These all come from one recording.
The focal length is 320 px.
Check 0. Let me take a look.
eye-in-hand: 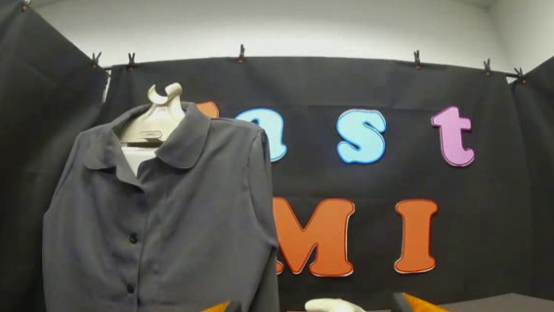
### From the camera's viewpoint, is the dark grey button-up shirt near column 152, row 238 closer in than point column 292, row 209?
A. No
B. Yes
B. Yes

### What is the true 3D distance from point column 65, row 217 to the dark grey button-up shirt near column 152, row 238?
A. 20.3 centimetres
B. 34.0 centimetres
A. 20.3 centimetres

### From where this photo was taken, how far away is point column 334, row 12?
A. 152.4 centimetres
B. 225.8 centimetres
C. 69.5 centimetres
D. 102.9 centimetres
B. 225.8 centimetres

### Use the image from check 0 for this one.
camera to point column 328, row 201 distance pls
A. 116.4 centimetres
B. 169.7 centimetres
A. 116.4 centimetres

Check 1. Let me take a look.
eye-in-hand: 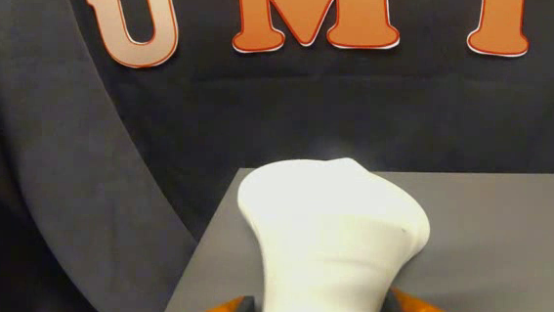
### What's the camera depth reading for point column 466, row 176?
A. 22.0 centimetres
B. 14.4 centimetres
A. 22.0 centimetres

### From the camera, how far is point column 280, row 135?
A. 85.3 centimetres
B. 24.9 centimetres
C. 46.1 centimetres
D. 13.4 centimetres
A. 85.3 centimetres

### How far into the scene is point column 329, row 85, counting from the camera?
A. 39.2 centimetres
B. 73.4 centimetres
B. 73.4 centimetres

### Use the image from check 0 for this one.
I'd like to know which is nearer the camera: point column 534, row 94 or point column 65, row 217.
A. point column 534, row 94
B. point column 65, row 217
B. point column 65, row 217

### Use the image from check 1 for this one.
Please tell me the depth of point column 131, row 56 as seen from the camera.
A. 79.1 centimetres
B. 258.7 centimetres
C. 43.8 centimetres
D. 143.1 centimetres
A. 79.1 centimetres

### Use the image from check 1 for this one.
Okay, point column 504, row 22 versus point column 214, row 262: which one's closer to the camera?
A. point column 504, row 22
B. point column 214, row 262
B. point column 214, row 262

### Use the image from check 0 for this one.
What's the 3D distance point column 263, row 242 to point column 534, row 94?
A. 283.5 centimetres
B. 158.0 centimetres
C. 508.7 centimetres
B. 158.0 centimetres

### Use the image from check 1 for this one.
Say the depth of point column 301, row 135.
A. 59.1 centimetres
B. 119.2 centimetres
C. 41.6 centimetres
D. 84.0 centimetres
D. 84.0 centimetres

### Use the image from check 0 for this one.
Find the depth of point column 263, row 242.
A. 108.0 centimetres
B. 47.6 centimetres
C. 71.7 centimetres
B. 47.6 centimetres

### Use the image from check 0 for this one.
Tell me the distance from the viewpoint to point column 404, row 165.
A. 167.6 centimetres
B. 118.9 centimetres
B. 118.9 centimetres

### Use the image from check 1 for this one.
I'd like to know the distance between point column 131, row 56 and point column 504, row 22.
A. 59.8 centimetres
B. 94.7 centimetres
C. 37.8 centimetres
B. 94.7 centimetres

